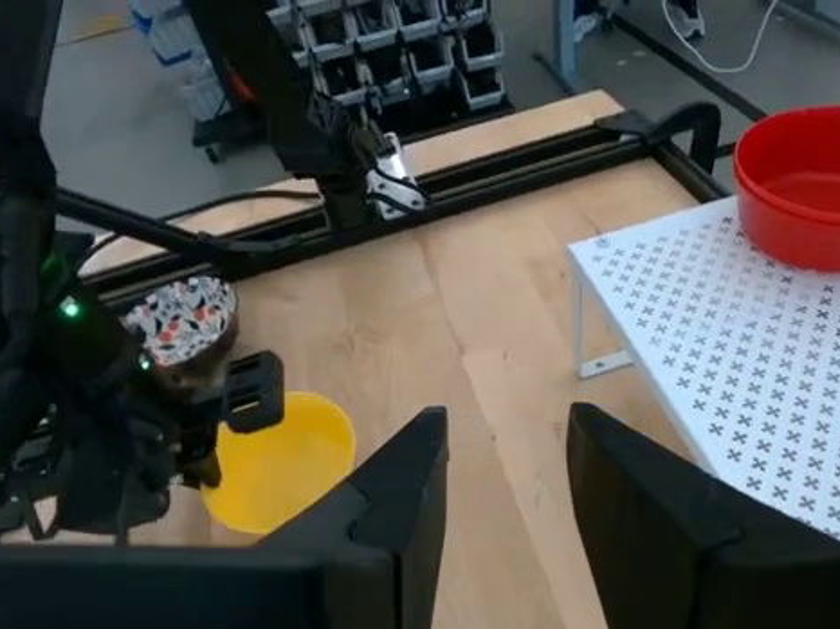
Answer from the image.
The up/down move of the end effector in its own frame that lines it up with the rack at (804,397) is 83mm down.
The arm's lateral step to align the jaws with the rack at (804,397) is 175mm to the right.
